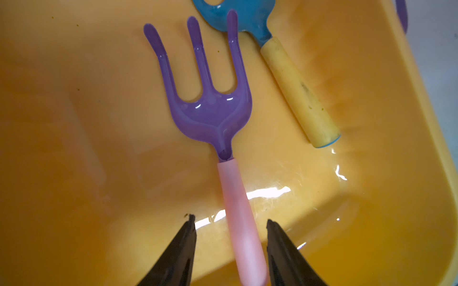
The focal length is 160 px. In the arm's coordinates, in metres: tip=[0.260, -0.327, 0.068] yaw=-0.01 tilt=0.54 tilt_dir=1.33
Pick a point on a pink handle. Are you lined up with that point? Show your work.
Pink handle: pixel (245, 240)
Going straight down, the gripper lands at: (222, 206)
Error right in the image ≈ 0.017 m
Error up in the image ≈ -0.023 m
Image right, in the arm's axes = (cos(yaw), sin(yaw)) = (cos(-0.01), sin(-0.01)) = (1.000, -0.010)
Image up, in the arm's axes = (-sin(yaw), cos(yaw)) = (0.010, 1.000)
Move = error right × image right + error up × image up = 0.017 × (1.000, -0.010) + (-0.023) × (0.010, 1.000) = (0.017, -0.023) m
Target = tip + move = (0.260, -0.327) + (0.017, -0.023) = (0.277, -0.350) m
Length of the move = √(0.017² + (-0.023)²) = 0.029 m
Lined up (within 0.02 m)? 0.029 ≥ 0.02, so no
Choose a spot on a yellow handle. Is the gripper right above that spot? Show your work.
Yellow handle: pixel (320, 128)
Going straight down, the gripper lands at: (222, 206)
Error right in the image ≈ 0.085 m
Error up in the image ≈ 0.063 m
Image right, in the arm's axes = (cos(yaw), sin(yaw)) = (cos(-0.01), sin(-0.01)) = (1.000, -0.010)
Image up, in the arm's axes = (-sin(yaw), cos(yaw)) = (0.010, 1.000)
Move = error right × image right + error up × image up = 0.085 × (1.000, -0.010) + 0.063 × (0.010, 1.000) = (0.086, 0.062) m
Target = tip + move = (0.260, -0.327) + (0.086, 0.062) = (0.346, -0.265) m
Length of the move = √(0.086² + 0.062²) = 0.106 m
Lined up (within 0.02 m)? 0.106 ≥ 0.02, so no
